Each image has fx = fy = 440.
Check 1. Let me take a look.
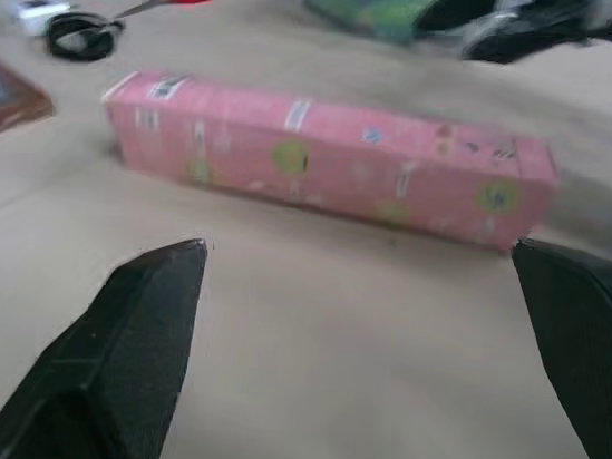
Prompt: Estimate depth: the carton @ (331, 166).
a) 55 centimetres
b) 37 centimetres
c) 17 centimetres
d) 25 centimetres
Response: d

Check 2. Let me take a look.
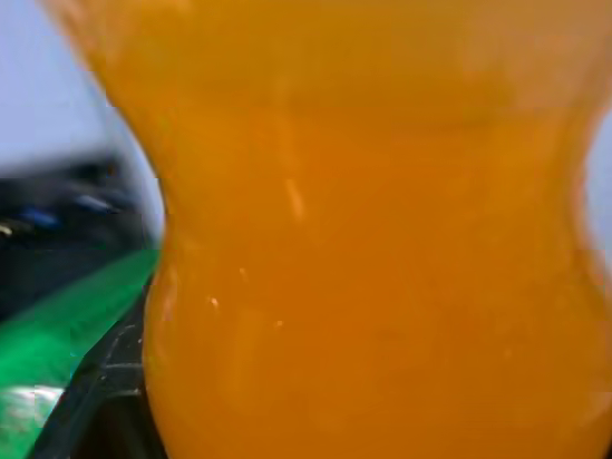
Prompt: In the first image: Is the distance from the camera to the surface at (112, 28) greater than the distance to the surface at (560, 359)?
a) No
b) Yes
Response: b

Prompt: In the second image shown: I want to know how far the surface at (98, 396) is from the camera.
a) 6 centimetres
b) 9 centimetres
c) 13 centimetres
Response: a

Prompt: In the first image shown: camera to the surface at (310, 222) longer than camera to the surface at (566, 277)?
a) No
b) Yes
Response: b

